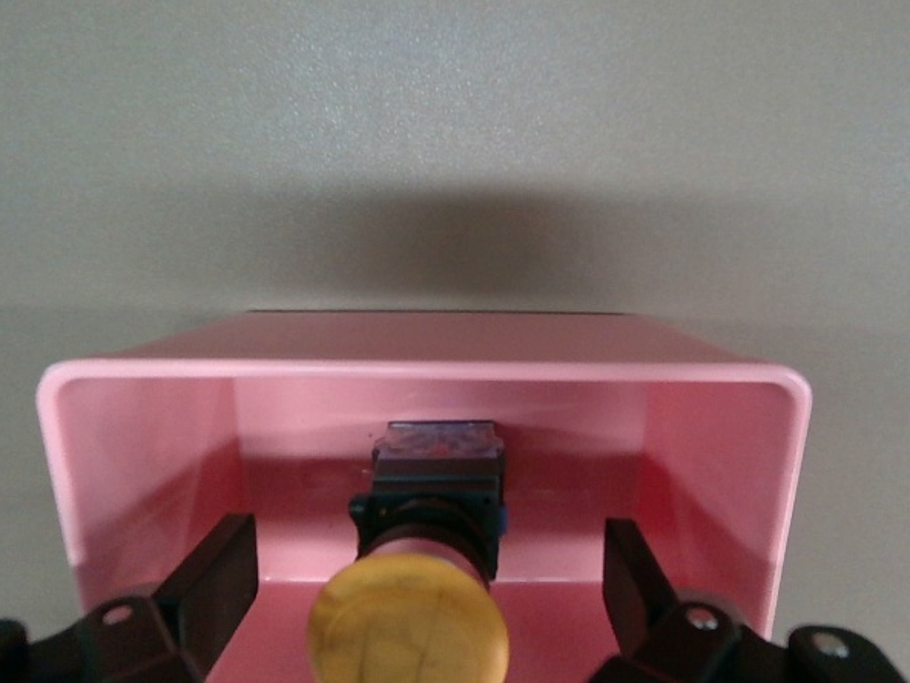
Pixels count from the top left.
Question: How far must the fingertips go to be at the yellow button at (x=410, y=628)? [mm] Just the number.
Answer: 57

